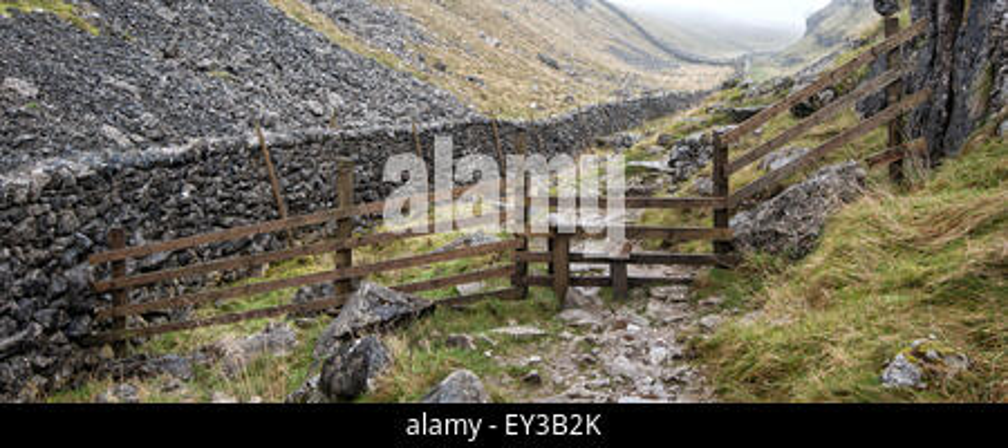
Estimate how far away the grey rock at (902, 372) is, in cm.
482.4
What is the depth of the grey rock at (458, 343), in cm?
725.0
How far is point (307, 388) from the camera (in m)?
6.223
